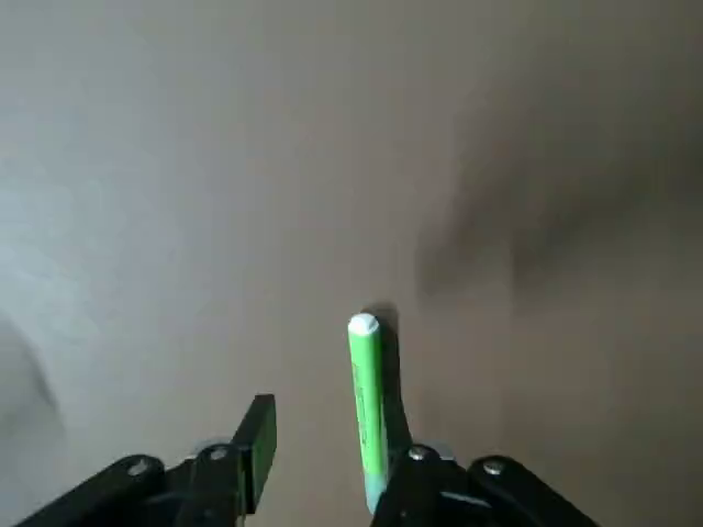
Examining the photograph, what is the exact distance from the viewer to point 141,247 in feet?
0.686

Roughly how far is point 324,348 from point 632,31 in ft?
0.644

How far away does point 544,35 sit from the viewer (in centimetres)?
17.0

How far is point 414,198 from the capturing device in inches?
7.73

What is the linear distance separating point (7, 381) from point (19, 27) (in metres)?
0.188

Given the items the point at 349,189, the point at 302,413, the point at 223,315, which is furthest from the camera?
the point at 302,413

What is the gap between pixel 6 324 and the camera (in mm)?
228

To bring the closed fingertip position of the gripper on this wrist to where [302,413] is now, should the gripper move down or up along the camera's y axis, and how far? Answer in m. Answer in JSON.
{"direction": "down", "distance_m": 0.030}

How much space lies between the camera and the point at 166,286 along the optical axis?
0.710 feet

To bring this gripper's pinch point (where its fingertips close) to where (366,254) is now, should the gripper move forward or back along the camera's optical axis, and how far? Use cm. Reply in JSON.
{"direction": "forward", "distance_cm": 5.1}

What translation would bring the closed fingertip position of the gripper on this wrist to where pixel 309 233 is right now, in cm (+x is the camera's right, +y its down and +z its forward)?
(-1.2, -7.0, 4.8)

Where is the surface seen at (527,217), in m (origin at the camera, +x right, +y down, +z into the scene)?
(0.082, -0.022, 0.198)

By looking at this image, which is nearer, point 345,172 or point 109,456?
point 345,172

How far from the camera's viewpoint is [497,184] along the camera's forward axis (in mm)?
193

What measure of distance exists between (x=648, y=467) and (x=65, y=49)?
37.0 centimetres

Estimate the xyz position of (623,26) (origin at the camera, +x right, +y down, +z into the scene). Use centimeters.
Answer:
(10.8, -9.5, 16.8)

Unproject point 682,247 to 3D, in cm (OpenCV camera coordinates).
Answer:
(15.7, -0.8, 20.1)

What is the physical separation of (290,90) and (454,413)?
18.9 cm

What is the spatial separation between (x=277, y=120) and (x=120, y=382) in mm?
172

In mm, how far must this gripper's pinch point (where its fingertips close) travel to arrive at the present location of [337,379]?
79

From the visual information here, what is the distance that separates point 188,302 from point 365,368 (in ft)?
0.320

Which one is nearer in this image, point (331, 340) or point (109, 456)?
point (331, 340)

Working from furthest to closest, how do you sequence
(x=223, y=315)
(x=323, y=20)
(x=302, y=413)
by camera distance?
(x=302, y=413) → (x=223, y=315) → (x=323, y=20)

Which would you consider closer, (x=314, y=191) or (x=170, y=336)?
(x=314, y=191)

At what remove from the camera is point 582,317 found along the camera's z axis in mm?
216

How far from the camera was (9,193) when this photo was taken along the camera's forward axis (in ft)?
0.661

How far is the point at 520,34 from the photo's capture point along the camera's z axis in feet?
0.559
